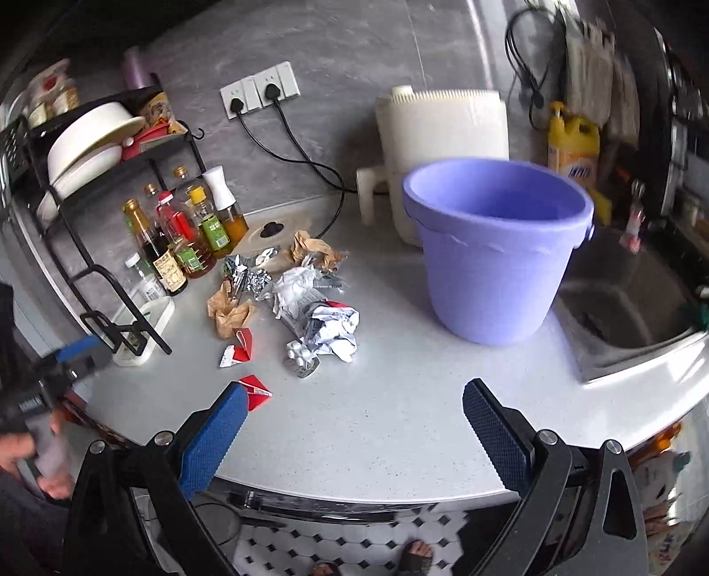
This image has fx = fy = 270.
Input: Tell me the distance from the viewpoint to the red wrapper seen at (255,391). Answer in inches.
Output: Around 11.9in.
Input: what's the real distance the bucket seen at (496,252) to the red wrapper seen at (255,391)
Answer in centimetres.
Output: Around 29.3cm.
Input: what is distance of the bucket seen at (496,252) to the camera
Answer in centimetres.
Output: Around 18.3cm.
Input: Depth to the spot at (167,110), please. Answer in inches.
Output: Around 16.2in.
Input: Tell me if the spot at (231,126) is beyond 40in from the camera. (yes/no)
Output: No.
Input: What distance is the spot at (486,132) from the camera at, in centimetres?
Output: Around 28.6cm.
